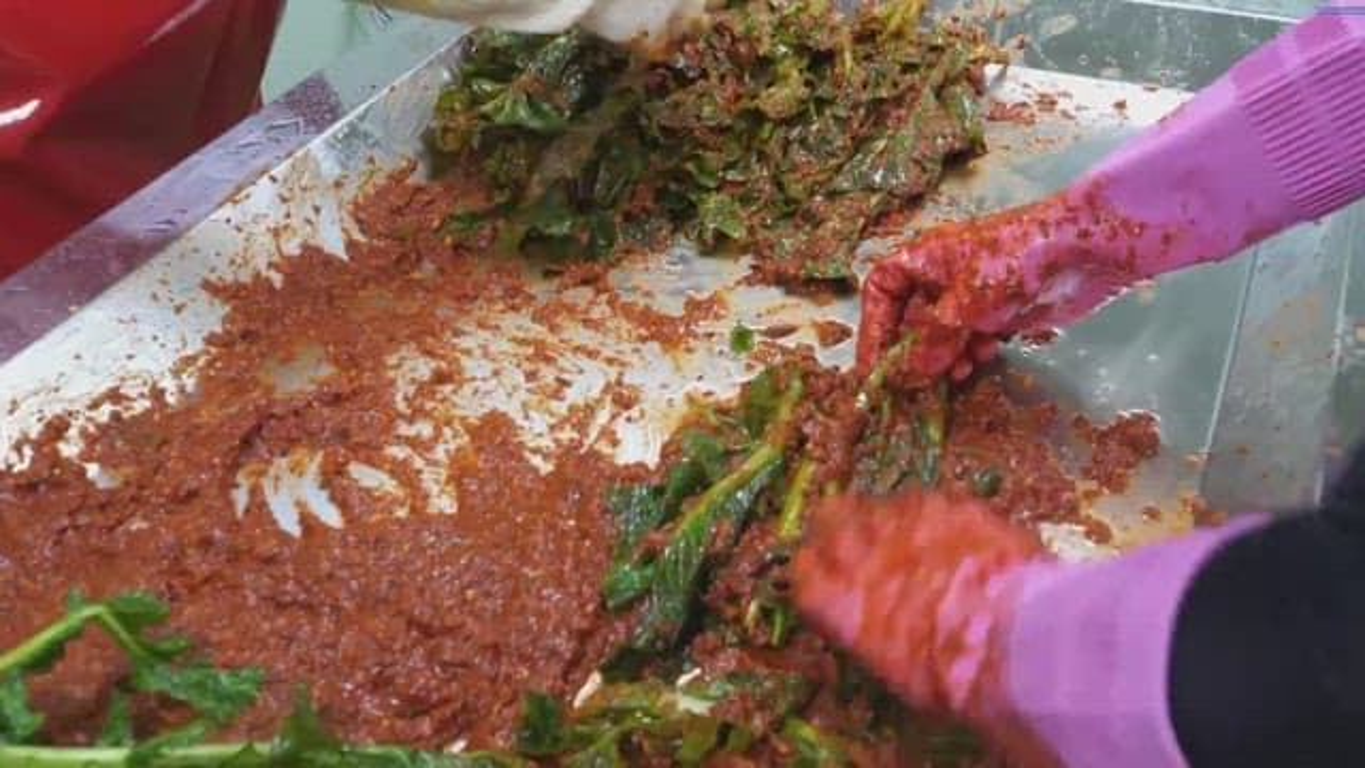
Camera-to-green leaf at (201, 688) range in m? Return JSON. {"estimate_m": 1.34}
